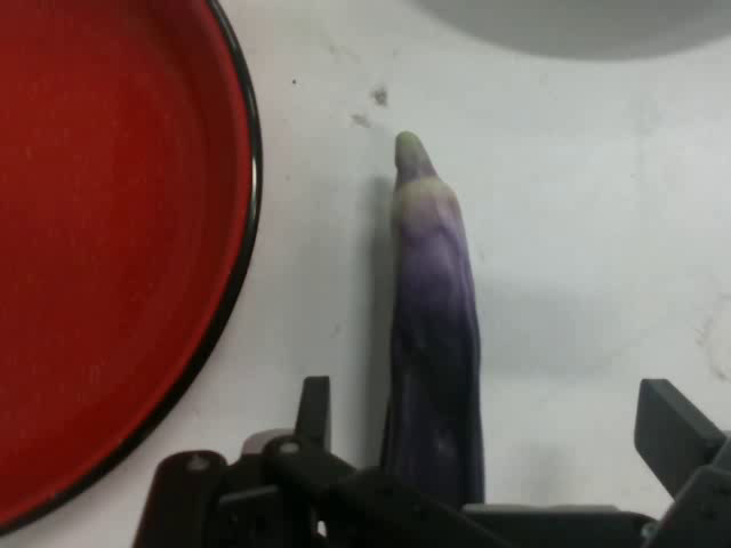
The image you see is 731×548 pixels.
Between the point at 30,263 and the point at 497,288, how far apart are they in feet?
0.537

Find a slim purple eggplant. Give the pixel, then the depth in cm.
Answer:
[434,331], 20.9 cm

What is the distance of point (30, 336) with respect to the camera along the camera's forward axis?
0.240 meters

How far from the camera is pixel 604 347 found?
0.779ft

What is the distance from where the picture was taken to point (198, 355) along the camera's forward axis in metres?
0.216

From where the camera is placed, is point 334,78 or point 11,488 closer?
point 11,488

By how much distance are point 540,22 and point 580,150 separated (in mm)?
51

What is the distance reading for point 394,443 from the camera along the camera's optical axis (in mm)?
210

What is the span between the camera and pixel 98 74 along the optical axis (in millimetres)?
253

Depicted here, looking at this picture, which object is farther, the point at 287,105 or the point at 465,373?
the point at 287,105

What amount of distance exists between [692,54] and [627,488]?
0.511ft

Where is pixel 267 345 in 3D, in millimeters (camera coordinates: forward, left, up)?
(242, 34, -25)

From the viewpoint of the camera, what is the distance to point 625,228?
243 mm

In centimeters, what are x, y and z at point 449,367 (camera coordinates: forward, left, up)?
(20.8, -2.5, -2.8)

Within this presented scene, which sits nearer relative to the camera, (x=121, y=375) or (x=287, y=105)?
(x=121, y=375)

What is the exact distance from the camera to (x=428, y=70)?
0.838 feet

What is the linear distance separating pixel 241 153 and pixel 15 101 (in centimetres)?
9.7

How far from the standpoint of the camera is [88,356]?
23.8 cm
